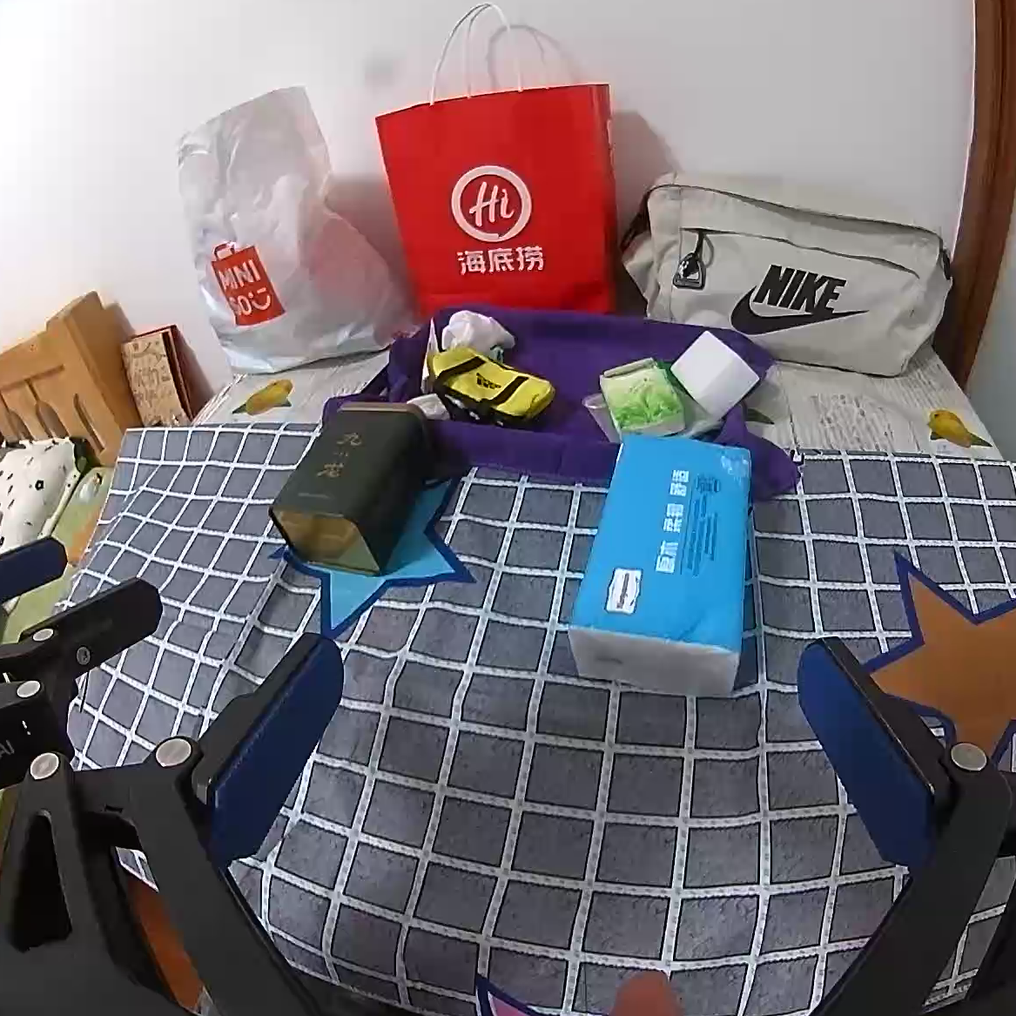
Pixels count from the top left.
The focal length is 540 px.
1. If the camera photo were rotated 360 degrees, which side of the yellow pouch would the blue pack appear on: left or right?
right
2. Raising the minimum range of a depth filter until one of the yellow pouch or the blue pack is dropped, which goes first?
the blue pack
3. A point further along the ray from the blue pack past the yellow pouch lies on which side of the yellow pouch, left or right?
left
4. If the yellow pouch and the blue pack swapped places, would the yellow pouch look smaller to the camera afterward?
no
